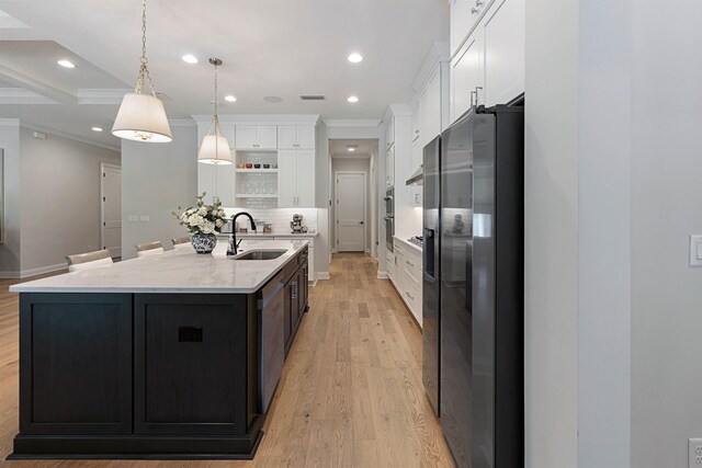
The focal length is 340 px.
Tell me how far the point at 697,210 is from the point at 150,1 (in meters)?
3.64

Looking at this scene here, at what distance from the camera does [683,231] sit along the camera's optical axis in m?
1.16

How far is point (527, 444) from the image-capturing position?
1.29m

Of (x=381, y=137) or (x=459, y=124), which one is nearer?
(x=459, y=124)

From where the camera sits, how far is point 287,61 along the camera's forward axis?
12.5 feet

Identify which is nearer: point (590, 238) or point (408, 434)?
point (590, 238)

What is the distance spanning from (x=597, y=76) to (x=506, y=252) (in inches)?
25.1

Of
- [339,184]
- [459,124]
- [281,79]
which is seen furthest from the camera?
[339,184]

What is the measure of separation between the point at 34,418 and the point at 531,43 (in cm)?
279

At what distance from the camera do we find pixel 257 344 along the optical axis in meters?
1.82

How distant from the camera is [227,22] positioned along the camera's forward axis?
9.92 feet

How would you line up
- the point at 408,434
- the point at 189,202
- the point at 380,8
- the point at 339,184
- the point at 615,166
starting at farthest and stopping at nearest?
the point at 339,184, the point at 189,202, the point at 380,8, the point at 408,434, the point at 615,166

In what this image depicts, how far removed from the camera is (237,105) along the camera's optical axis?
533 centimetres

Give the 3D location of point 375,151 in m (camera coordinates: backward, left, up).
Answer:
(-8.26, -0.60, 1.99)

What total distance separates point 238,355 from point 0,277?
7237 millimetres

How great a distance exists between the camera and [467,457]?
1433 millimetres

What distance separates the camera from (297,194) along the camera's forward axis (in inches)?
236

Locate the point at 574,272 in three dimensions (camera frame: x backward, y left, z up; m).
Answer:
(-1.02, -0.67, -0.11)

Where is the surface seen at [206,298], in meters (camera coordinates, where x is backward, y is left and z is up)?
(-1.67, 0.71, -0.32)

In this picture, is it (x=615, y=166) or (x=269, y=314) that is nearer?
(x=615, y=166)

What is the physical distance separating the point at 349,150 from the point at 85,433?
7.83 meters

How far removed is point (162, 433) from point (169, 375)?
0.29m

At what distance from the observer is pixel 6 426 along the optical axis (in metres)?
1.92
